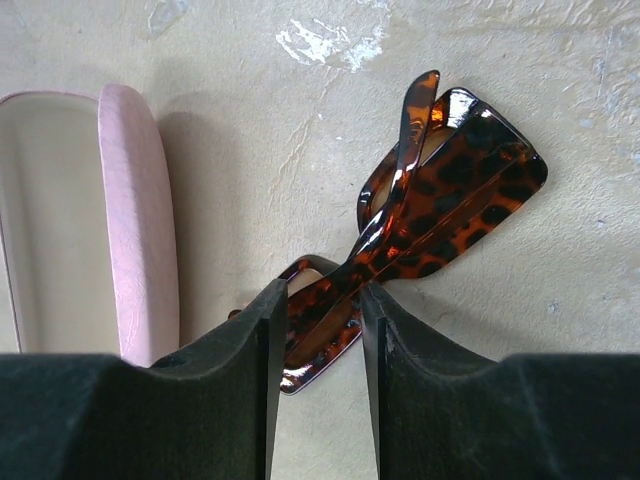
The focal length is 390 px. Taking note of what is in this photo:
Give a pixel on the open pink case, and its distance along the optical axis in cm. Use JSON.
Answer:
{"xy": [141, 200], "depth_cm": 15.2}

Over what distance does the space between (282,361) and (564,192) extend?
0.107 metres

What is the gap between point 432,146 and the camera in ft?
0.443

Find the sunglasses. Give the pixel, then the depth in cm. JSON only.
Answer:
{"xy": [450, 191], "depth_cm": 13.2}

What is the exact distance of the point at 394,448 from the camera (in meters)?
0.080

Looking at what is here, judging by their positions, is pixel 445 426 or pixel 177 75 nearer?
pixel 445 426

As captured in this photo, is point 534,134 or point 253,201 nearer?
point 534,134

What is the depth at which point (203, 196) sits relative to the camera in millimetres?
193

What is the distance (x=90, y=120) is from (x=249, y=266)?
10.7 cm

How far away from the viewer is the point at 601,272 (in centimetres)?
12.6

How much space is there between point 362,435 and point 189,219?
134 mm

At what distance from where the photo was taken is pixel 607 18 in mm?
113

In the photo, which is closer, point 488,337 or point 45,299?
point 488,337

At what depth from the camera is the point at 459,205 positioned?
0.133m

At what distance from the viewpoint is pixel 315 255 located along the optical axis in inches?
6.76

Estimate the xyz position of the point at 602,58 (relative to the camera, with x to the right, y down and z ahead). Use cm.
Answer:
(8.2, -5.6, 11.5)

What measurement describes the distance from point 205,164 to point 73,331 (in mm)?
125

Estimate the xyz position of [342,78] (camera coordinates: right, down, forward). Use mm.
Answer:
(6, -64, 151)

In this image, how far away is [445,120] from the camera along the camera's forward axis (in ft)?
0.431
